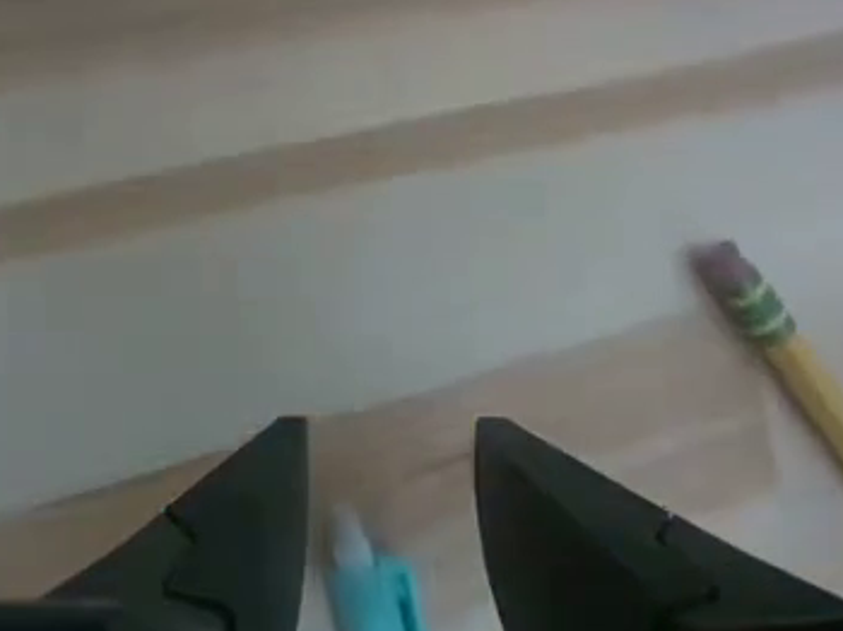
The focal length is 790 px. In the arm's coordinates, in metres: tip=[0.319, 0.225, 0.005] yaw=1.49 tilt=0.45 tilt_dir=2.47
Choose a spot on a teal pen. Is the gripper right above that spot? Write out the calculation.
Teal pen: at (374, 620)
Going straight down, the gripper lands at: (355, 427)
Gap right in the image ≈ 0.001 m
Gap up in the image ≈ -0.029 m
Image right, in the arm's axes = (cos(yaw), sin(yaw)) = (cos(1.49), sin(1.49)) = (0.081, 0.997)
Image up, in the arm's axes = (-sin(yaw), cos(yaw)) = (-0.997, 0.081)
Move = gap right × image right + gap up × image up = 0.001 × (0.081, 0.997) + (-0.029) × (-0.997, 0.081) = (0.029, -0.001) m
Target = tip + move = (0.319, 0.225) + (0.029, -0.001) = (0.348, 0.224) m
Length of the move = √(0.029² + (-0.001)²) = 0.029 m
Lined up (within 0.02 m)? 0.029 ≥ 0.02, so no
